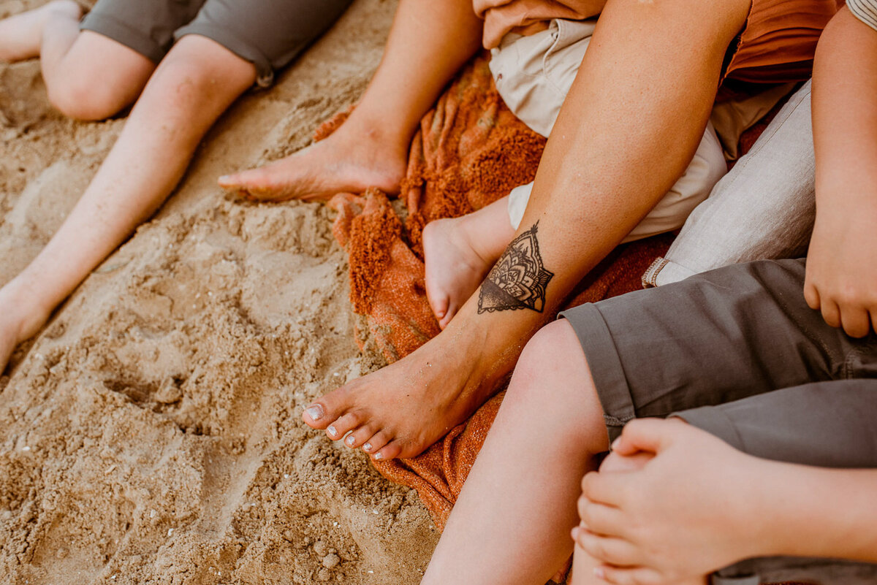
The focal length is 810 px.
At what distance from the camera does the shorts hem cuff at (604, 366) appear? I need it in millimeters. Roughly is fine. 759
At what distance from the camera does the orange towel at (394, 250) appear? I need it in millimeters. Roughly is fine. 1164
